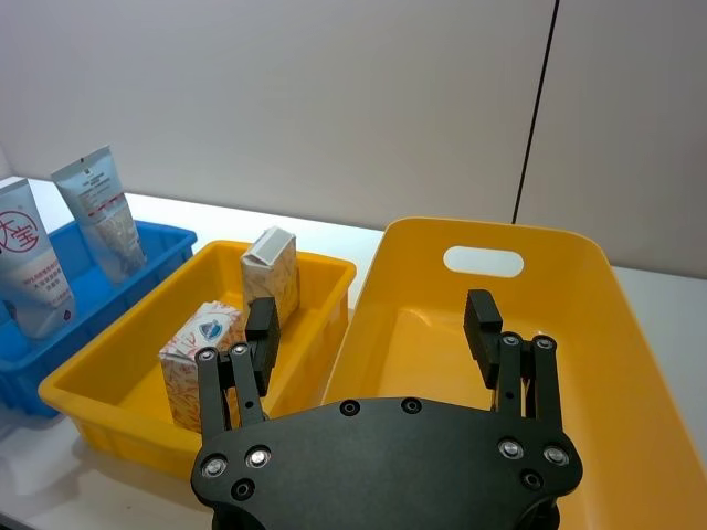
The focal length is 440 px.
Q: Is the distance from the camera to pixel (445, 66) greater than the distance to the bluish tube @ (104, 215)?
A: yep
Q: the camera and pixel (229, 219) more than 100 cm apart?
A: nope
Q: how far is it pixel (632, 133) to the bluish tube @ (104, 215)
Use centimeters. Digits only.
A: 61.3
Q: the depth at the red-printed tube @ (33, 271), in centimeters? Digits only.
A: 39.6
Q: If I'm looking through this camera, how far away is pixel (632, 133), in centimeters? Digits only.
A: 51.4
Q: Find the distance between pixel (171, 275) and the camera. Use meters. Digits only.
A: 0.450
